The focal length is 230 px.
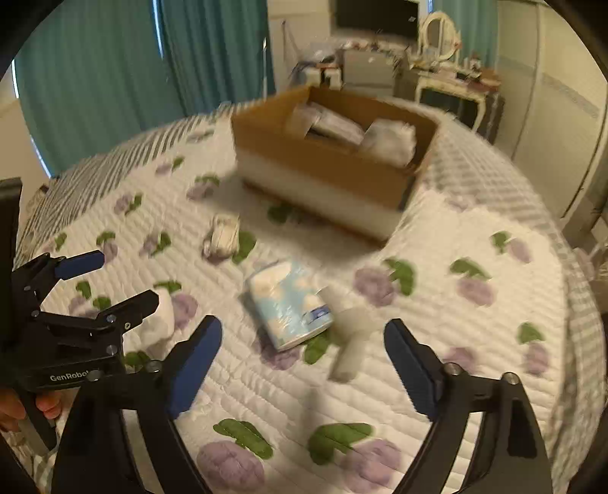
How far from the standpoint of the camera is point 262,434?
13.7cm

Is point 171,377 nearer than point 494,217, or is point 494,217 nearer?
point 171,377

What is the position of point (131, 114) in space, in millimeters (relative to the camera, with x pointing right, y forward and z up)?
(-1126, 1012, 916)

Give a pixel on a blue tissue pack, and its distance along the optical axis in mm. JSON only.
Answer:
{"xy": [288, 304], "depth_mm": 194}

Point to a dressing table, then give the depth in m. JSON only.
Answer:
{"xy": [448, 87], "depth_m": 1.260}

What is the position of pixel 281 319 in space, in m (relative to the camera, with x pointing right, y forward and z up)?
(-0.018, 0.187, -0.052)

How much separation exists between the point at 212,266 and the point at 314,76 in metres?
1.673

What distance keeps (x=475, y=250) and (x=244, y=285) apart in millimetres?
273

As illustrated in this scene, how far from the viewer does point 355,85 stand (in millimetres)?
1393

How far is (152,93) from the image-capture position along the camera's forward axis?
119.3 cm

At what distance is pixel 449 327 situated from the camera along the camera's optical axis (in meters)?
0.178

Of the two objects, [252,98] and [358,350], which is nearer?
[358,350]

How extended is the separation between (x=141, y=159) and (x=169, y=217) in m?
0.246

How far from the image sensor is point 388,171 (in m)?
0.178

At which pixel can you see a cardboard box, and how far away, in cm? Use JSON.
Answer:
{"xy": [326, 167], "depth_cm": 20.8}

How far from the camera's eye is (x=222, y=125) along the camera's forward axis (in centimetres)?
42.6

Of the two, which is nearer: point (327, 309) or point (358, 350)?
point (358, 350)

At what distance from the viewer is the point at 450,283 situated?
0.683 ft

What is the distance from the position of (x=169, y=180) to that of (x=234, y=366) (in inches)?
12.77

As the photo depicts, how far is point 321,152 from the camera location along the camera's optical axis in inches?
7.83
